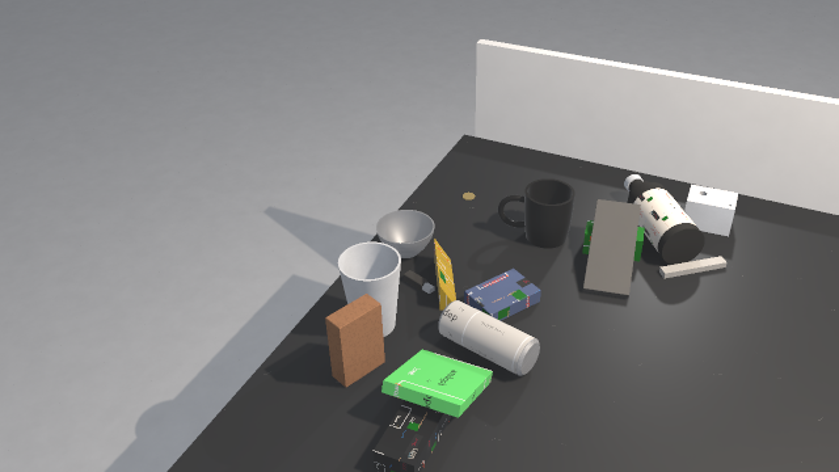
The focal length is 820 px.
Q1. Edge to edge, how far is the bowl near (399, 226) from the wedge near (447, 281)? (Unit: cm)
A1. 0.7

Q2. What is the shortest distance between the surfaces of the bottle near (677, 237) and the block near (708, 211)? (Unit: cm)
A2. 1.3

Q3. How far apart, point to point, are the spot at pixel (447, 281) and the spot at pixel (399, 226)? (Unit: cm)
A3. 15.2

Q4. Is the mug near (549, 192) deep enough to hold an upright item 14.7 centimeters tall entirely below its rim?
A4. No

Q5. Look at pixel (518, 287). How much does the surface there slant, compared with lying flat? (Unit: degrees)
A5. 0

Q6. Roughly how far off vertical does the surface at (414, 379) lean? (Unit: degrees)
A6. 67

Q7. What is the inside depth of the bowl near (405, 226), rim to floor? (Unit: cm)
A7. 4.5

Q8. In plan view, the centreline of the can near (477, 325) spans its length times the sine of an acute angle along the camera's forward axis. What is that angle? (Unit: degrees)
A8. 39

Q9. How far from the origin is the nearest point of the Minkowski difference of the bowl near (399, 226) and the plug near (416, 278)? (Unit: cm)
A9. 2.9

